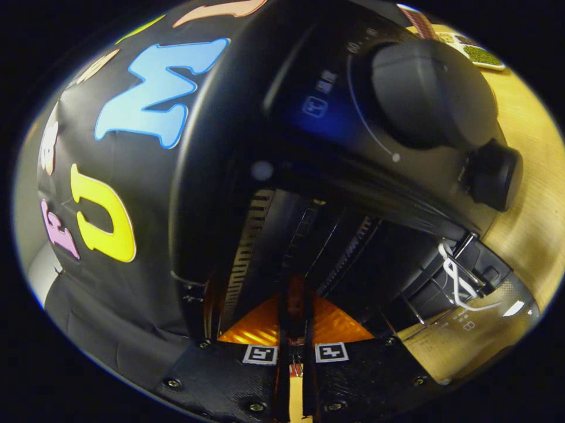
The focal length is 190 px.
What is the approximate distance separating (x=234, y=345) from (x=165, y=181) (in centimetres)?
39.7

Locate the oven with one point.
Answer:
(326,176)

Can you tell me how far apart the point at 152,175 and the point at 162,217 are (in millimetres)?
112

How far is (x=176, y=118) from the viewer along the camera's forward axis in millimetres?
298

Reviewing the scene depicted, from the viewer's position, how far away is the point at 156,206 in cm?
36.8

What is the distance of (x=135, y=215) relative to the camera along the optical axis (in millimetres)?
366

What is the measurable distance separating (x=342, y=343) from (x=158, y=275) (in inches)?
22.14

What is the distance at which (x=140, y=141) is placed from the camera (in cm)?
30.0

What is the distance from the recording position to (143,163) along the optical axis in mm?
323

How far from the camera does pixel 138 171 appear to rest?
327 millimetres

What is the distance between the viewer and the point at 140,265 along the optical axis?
417 mm

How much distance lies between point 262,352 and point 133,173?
461 mm

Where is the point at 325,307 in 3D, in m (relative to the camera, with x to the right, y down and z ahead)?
(0.027, 0.070, 0.105)

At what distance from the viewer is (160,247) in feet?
1.34

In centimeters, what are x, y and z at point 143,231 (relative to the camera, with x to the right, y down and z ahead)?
(-35.6, 5.4, 38.5)
